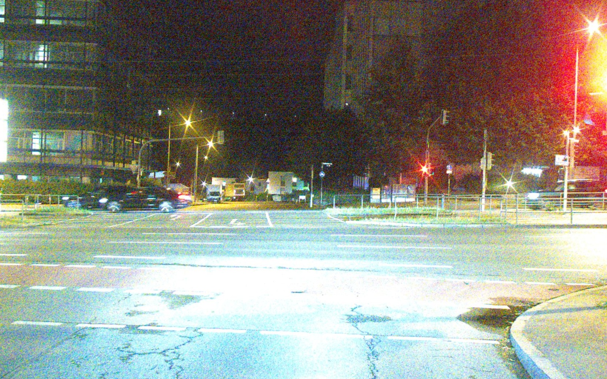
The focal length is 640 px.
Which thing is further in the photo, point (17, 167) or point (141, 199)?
point (17, 167)

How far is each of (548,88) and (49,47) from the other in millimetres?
43476

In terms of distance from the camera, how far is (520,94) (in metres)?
52.5

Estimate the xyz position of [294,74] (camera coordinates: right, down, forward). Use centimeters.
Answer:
(-44, -527, 3088)

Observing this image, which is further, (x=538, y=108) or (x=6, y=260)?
(x=538, y=108)

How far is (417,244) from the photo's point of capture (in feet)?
58.0

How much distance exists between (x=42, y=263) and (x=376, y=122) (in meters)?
53.0

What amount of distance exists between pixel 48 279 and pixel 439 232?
1383 centimetres

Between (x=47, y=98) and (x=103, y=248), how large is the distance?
47913 millimetres

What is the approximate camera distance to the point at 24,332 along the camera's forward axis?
262 inches

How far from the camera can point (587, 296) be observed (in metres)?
9.60

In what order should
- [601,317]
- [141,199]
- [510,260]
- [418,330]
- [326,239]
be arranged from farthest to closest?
[141,199] > [326,239] > [510,260] > [601,317] > [418,330]

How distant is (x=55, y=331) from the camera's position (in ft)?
22.0

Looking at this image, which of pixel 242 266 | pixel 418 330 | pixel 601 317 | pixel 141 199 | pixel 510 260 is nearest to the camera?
pixel 418 330

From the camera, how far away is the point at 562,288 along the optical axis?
34.9 ft

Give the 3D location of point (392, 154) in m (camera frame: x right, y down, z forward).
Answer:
(7.33, -2.80, 53.07)

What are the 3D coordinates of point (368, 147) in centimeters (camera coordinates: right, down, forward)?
(600, -368, 5948)

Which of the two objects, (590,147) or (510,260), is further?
(590,147)

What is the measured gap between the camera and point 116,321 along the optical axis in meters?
7.34

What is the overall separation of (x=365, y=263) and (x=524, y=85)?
43.1 meters

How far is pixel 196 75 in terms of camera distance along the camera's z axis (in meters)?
31.2

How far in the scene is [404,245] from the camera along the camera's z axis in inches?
674

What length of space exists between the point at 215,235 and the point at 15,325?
12891 millimetres
